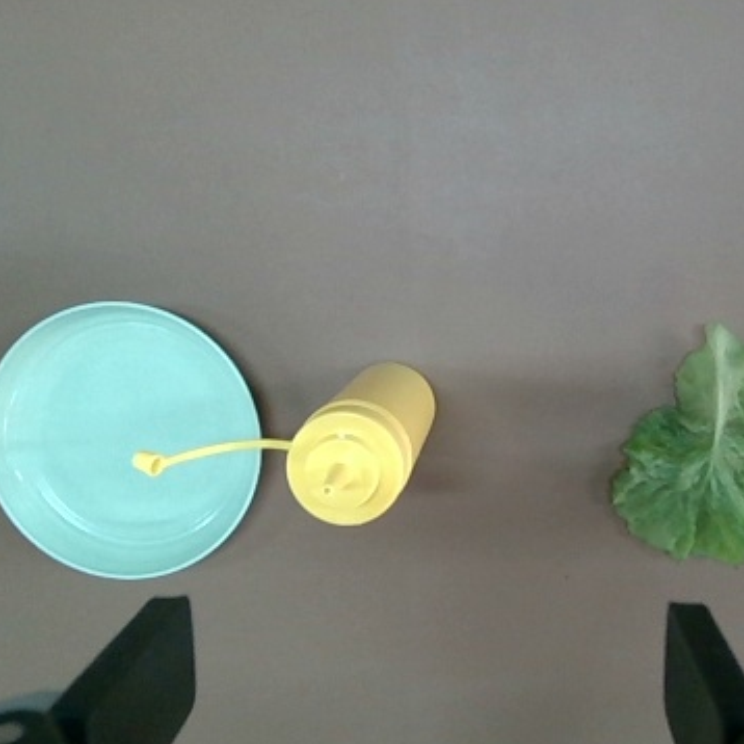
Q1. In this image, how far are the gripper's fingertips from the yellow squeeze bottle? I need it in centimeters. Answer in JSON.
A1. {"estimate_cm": 24.8}

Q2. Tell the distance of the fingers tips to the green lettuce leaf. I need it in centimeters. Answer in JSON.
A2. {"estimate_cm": 43.1}

